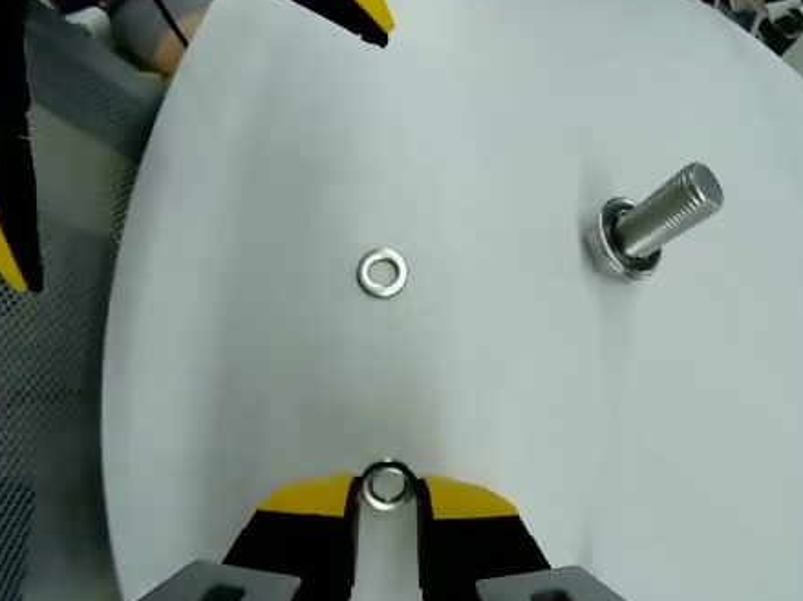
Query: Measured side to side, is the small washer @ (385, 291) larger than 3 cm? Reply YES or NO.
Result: NO
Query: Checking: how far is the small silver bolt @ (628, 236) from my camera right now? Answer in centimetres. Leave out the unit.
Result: 12.8
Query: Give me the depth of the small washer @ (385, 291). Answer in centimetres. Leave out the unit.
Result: 14.6
